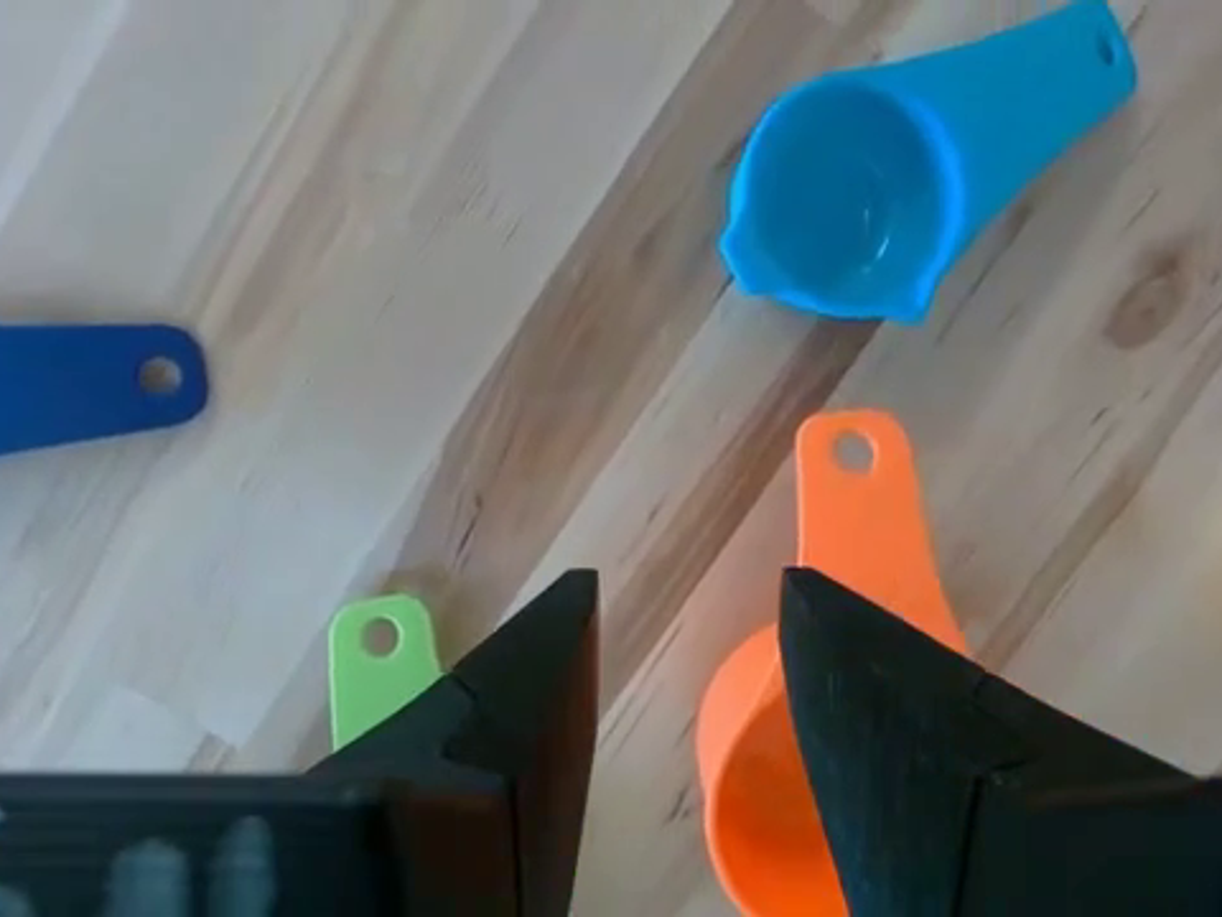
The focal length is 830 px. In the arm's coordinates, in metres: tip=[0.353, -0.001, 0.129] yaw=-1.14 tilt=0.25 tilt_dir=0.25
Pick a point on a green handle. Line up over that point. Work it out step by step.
Green handle: pixel (378, 658)
Going straight down, the gripper lands at: (638, 482)
Offset right in the image ≈ -0.074 m
Offset up in the image ≈ -0.046 m
Image right, in the arm's axes = (cos(yaw), sin(yaw)) = (cos(-1.14), sin(-1.14)) = (0.418, -0.909)
Image up, in the arm's axes = (-sin(yaw), cos(yaw)) = (0.909, 0.418)
Move = offset right · image right + offset up · image up = -0.074 · (0.418, -0.909) + (-0.046) · (0.909, 0.418) = (-0.073, 0.048) m
Goal = tip + move = (0.353, -0.001) + (-0.073, 0.048) = (0.280, 0.047) m
Distance to move = √((-0.073)² + 0.048²) = 0.087 m
Lined up to begin with (within 0.02 m)? 0.087 ≥ 0.02, so no
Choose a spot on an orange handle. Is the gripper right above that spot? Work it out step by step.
Orange handle: pixel (859, 515)
Going straight down, the gripper lands at: (638, 482)
Offset right in the image ≈ 0.052 m
Offset up in the image ≈ -0.003 m
Image right, in the arm's axes = (cos(yaw), sin(yaw)) = (cos(-1.14), sin(-1.14)) = (0.418, -0.909)
Image up, in the arm's axes = (-sin(yaw), cos(yaw)) = (0.909, 0.418)
Move = offset right · image right + offset up · image up = 0.052 · (0.418, -0.909) + (-0.003) · (0.909, 0.418) = (0.019, -0.049) m
Goal = tip + move = (0.353, -0.001) + (0.019, -0.049) = (0.372, -0.050) m
Distance to move = √(0.019² + (-0.049)²) = 0.053 m
Lined up (within 0.02 m)? 0.053 ≥ 0.02, so no
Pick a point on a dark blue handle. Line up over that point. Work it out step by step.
Dark blue handle: pixel (24, 388)
Going straight down, the gripper lands at: (638, 482)
Offset right in the image ≈ -0.165 m
Offset up in the image ≈ 0.029 m
Image right, in the arm's axes = (cos(yaw), sin(yaw)) = (cos(-1.14), sin(-1.14)) = (0.418, -0.909)
Image up, in the arm's axes = (-sin(yaw), cos(yaw)) = (0.909, 0.418)
Move = offset right · image right + offset up · image up = -0.165 · (0.418, -0.909) + 0.029 · (0.909, 0.418) = (-0.043, 0.162) m
Goal = tip + move = (0.353, -0.001) + (-0.043, 0.162) = (0.310, 0.161) m
Distance to move = √((-0.043)² + 0.162²) = 0.168 m
Lined up to begin with (within 0.02 m)? 0.168 ≥ 0.02, so no
